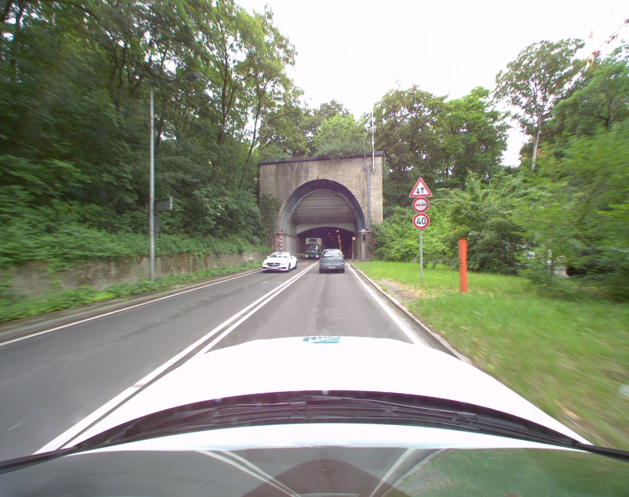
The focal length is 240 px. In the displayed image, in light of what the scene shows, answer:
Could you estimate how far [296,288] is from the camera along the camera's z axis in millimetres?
9270

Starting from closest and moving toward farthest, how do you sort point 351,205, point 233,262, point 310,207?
point 233,262
point 351,205
point 310,207

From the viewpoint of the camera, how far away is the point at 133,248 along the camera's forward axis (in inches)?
375

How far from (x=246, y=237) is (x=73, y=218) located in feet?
59.6

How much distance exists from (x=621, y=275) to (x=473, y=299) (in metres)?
4.08

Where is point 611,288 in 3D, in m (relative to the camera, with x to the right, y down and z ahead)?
(7.05, 0.99, 5.67)

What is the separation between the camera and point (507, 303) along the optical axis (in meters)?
4.78

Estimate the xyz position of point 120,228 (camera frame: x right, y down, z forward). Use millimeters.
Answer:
(-8849, -809, 10469)

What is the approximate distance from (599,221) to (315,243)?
34.7 m

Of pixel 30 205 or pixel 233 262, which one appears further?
pixel 233 262

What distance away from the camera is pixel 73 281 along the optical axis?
23.2 feet

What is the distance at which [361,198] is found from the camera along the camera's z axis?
2862cm

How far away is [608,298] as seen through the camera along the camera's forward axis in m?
5.71

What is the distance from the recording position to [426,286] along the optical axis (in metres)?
8.41

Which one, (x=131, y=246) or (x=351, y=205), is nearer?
(x=131, y=246)

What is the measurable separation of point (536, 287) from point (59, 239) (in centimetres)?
1386

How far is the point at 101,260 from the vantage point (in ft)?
26.3

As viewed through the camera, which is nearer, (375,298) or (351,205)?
(375,298)

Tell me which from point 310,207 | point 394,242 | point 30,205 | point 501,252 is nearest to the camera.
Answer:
point 30,205

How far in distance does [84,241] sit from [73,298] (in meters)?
2.25

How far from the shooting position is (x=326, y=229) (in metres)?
44.9

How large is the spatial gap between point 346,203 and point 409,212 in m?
9.33

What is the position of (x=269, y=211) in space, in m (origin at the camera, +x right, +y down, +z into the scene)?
(-6.46, -4.55, 30.54)
